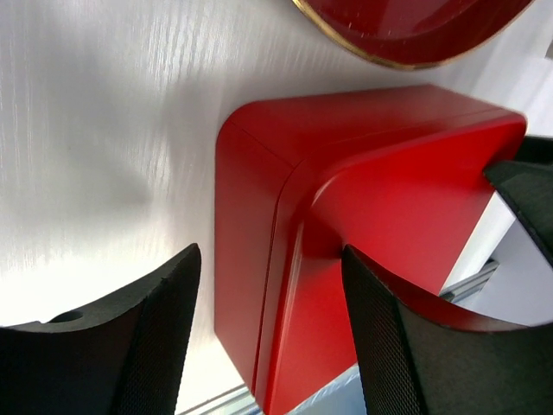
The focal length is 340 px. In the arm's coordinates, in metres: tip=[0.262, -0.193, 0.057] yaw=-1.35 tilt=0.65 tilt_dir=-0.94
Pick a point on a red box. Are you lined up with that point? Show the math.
Red box: pixel (375, 170)
Going straight down, the gripper lands at: (269, 250)
Gap right in the picture ≈ 0.038 m
Gap up in the picture ≈ 0.037 m
Picture right, in the arm's axes = (cos(yaw), sin(yaw)) = (cos(-1.35), sin(-1.35)) = (0.219, -0.976)
Picture up, in the arm's axes = (-sin(yaw), cos(yaw)) = (0.976, 0.219)
Move = gap right * picture right + gap up * picture up = 0.038 * (0.219, -0.976) + 0.037 * (0.976, 0.219) = (0.044, -0.029) m
Target = tip + move = (0.262, -0.193) + (0.044, -0.029) = (0.306, -0.222) m
Length of the move = sqrt(0.044^2 + (-0.029)^2) = 0.053 m
Lined up (within 0.02 m)? 0.053 >= 0.02, so no
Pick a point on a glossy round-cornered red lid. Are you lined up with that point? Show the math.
Glossy round-cornered red lid: pixel (398, 34)
Going straight down, the gripper lands at: (269, 250)
Gap right in the picture ≈ 0.110 m
Gap up in the picture ≈ 0.072 m
Picture right, in the arm's axes = (cos(yaw), sin(yaw)) = (cos(-1.35), sin(-1.35)) = (0.219, -0.976)
Picture up, in the arm's axes = (-sin(yaw), cos(yaw)) = (0.976, 0.219)
Move = gap right * picture right + gap up * picture up = 0.110 * (0.219, -0.976) + 0.072 * (0.976, 0.219) = (0.094, -0.092) m
Target = tip + move = (0.262, -0.193) + (0.094, -0.092) = (0.356, -0.285) m
Length of the move = sqrt(0.094^2 + (-0.092)^2) = 0.132 m
Lined up (within 0.02 m)? 0.132 >= 0.02, so no
